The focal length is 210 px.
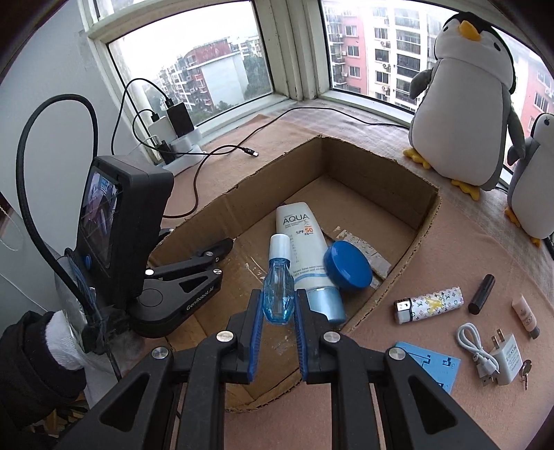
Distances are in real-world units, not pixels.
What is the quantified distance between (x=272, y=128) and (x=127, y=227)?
1.316ft

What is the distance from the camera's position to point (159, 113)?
343mm

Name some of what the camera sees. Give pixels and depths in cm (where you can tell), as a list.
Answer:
- sunscreen tube (306, 254): 18.9 cm
- cardboard box (424, 227)
- blue bottle (277, 289): 11.4 cm

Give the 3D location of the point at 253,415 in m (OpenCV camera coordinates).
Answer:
(-0.021, 0.153, 0.140)

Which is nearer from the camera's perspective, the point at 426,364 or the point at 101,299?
the point at 101,299

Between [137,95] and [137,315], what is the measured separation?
448mm

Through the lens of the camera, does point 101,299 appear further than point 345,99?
No

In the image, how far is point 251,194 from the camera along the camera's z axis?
23.3 cm

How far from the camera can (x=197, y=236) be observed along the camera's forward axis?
8.46 inches

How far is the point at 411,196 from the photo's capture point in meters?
0.195

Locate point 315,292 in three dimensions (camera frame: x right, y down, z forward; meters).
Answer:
(0.030, 0.041, 0.166)

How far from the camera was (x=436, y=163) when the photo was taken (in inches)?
9.89

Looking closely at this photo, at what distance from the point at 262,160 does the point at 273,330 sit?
269mm

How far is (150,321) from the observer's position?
108mm

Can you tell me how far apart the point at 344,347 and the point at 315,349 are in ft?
0.037

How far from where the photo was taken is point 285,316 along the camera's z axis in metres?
0.108

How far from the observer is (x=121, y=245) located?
87mm

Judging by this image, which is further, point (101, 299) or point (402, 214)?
point (402, 214)
